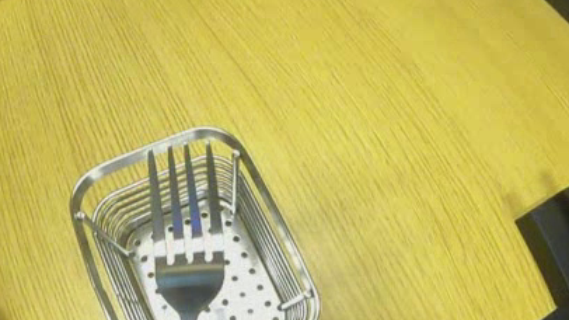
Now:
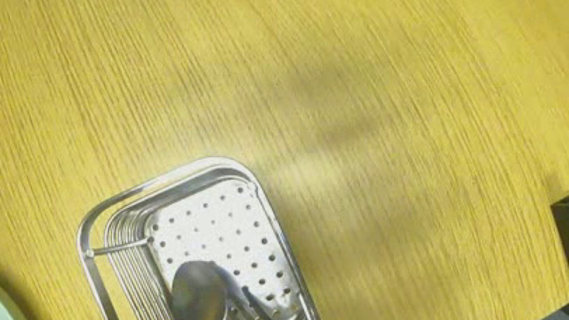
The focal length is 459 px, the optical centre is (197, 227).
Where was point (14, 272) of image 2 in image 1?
out of view
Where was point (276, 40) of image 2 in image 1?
[252, 84]
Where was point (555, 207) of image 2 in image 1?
[520, 221]
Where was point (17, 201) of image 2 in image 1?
[0, 223]
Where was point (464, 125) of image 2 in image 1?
[424, 152]
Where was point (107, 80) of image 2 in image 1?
[97, 116]
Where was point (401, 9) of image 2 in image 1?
[361, 58]
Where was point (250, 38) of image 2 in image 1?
[228, 83]
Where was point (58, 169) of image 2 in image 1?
[43, 193]
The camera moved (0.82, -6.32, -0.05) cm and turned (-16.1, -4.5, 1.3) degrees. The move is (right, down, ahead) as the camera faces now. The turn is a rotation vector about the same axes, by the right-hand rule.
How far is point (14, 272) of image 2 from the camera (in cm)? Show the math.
In image 1: out of view, so can't triangulate
Estimated depth ~ 29.4 cm
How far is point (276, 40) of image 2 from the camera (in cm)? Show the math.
In image 1: (252, 84)
Lens distortion: too large to triangulate
Estimated depth ~ 25.8 cm
